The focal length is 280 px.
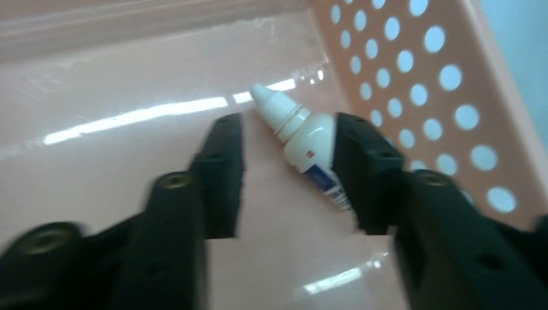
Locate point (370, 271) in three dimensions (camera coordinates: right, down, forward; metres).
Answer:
(0.052, 0.063, 0.151)

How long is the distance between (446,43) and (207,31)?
4.64 inches

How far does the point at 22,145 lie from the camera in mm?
132

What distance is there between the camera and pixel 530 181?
0.084m

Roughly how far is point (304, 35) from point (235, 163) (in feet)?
0.361

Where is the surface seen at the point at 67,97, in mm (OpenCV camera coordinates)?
(-103, -29, 139)

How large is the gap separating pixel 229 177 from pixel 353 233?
9.7 centimetres

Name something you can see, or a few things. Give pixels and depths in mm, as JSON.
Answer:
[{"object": "small white dropper bottle", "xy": [304, 141], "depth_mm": 136}]

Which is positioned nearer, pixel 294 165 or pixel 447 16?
pixel 447 16

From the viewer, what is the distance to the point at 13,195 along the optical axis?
0.128 meters

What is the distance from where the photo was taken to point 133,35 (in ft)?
0.489

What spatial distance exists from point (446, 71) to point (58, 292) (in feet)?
0.405

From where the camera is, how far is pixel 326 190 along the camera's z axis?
5.71 inches

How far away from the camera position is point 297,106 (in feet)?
0.470

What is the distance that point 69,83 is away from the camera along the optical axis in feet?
0.459

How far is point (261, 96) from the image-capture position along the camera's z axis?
0.472 feet

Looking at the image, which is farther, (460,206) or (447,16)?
(447,16)

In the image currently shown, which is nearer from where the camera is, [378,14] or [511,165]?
[511,165]
